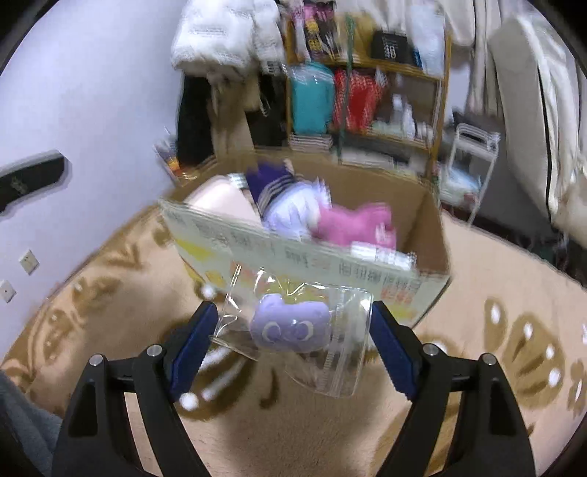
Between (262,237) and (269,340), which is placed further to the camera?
(262,237)

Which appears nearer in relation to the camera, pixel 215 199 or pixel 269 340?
pixel 269 340

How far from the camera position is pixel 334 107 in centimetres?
84.3

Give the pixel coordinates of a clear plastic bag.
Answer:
(341, 352)

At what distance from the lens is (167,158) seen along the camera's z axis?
92.6 cm

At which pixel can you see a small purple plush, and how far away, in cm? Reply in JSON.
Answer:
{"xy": [290, 328], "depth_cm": 11.5}

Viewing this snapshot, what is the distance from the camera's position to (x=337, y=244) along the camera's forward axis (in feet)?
0.71

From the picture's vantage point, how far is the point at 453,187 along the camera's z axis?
27.44 inches

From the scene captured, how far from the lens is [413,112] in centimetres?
86.8

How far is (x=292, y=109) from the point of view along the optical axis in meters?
0.88

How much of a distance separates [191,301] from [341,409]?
19.1 cm

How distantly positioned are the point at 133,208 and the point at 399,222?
1.20 metres

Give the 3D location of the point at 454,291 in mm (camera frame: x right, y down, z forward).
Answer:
(212, 62, 237)

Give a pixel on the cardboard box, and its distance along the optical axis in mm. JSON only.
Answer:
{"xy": [330, 264], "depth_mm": 146}

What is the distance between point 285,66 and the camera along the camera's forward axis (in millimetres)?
751

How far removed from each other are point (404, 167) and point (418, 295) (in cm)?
99.8

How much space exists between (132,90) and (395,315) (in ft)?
4.08

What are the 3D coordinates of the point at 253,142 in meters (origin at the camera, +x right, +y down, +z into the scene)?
(-0.193, -0.502, 1.034)

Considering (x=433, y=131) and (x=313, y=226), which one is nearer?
(x=313, y=226)

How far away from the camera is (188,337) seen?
0.08 meters
